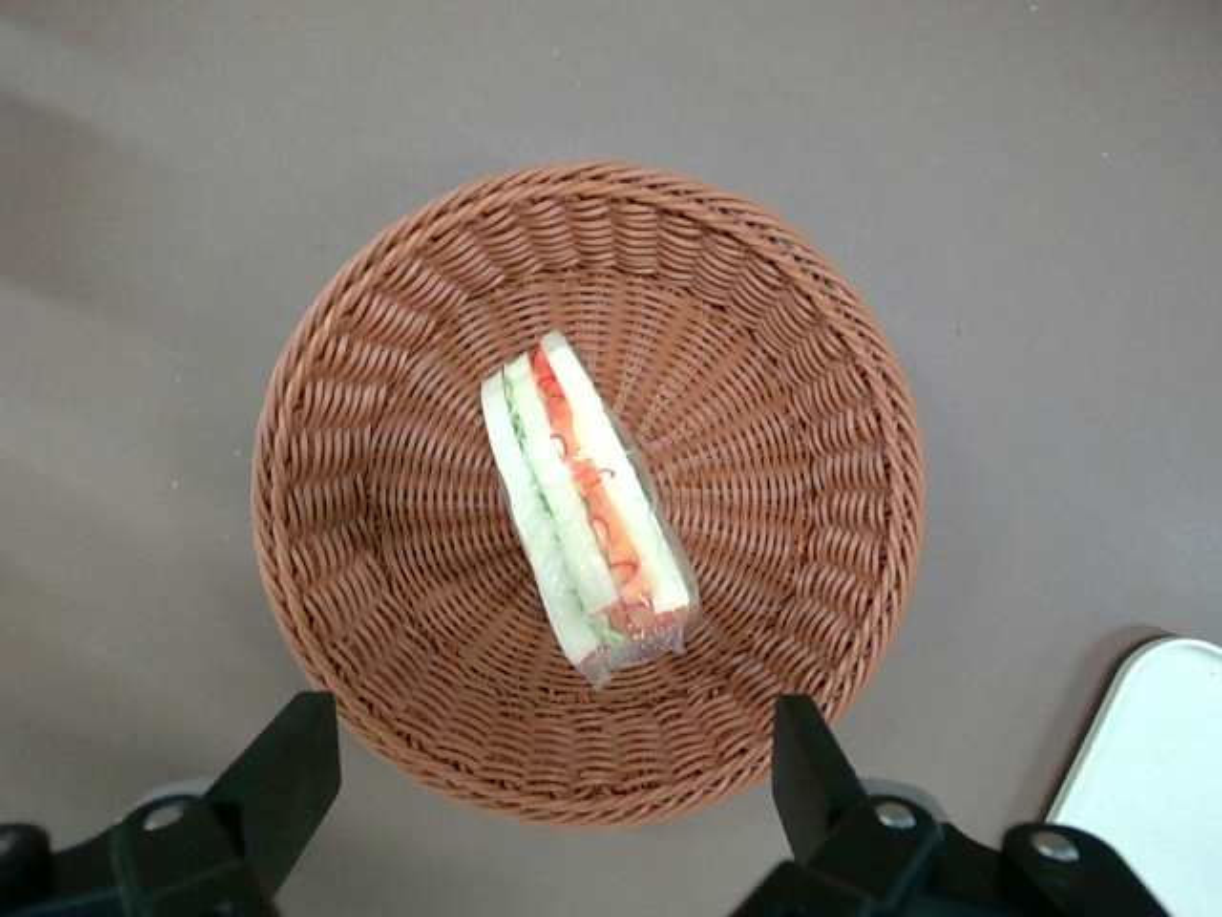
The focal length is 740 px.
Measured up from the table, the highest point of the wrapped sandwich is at 13.2 cm.
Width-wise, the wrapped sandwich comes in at 5.1 cm.
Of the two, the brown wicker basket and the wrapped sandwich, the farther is the brown wicker basket.
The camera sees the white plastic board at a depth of 39.6 cm.
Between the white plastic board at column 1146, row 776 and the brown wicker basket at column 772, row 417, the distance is 28.6 cm.
